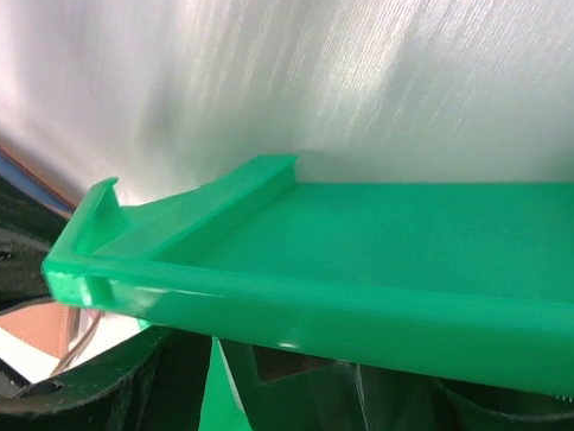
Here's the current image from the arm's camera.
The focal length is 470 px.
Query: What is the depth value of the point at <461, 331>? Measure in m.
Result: 0.062 metres.
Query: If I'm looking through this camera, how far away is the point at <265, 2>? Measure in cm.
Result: 13.5 centimetres.
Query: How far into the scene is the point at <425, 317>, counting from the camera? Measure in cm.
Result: 6.4 centimetres.
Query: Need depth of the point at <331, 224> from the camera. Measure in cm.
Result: 11.3 centimetres.
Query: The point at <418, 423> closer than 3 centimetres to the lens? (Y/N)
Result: N.
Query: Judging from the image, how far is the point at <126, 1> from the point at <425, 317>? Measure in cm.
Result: 14.4 centimetres.
